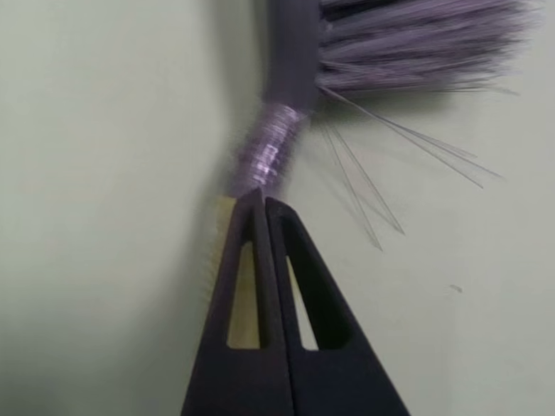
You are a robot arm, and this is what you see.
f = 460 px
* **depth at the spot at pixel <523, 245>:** 17 cm.
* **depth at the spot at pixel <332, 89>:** 15 cm.
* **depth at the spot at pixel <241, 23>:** 16 cm.
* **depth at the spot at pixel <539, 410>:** 17 cm.
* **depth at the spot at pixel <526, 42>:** 17 cm.
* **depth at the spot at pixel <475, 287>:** 17 cm.
